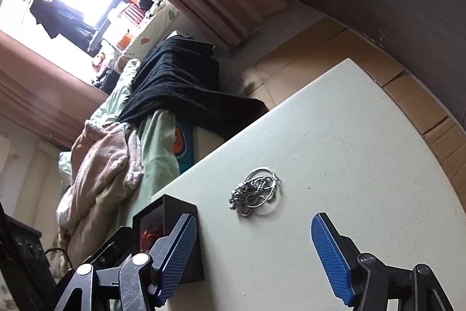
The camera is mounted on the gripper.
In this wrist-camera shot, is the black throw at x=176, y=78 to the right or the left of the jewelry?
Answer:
Left
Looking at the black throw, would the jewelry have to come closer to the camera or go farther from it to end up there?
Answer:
Farther
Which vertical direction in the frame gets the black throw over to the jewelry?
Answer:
Down
